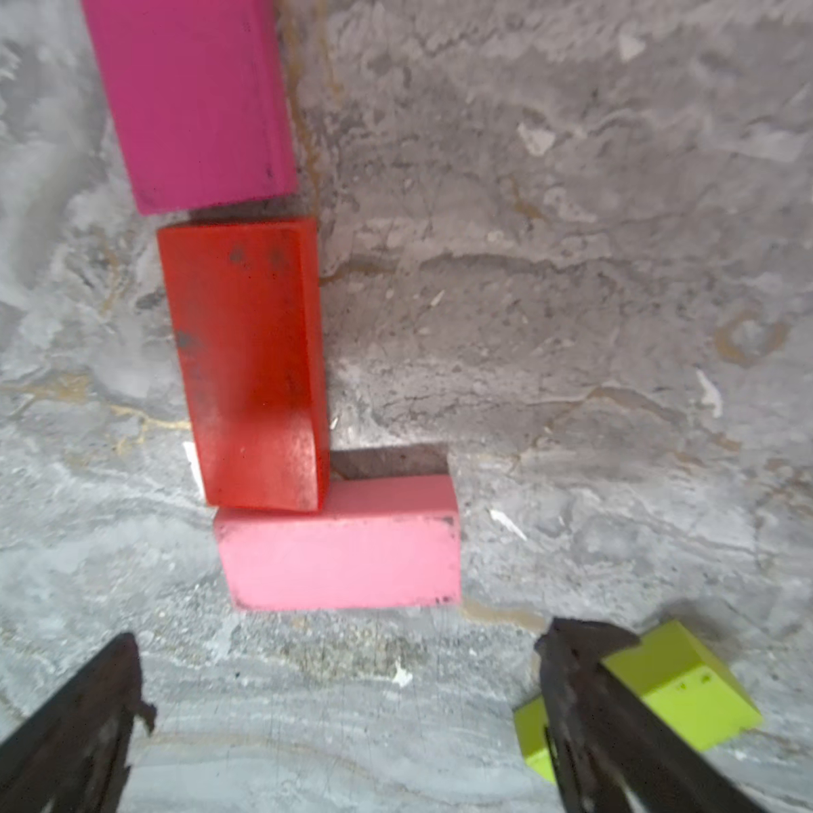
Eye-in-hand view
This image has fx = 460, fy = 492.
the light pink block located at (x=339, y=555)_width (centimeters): 3.1
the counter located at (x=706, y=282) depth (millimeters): 95
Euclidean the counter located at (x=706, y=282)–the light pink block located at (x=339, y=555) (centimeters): 9.8
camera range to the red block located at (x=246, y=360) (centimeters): 9.3
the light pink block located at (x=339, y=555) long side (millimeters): 59
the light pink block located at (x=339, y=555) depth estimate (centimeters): 11.1
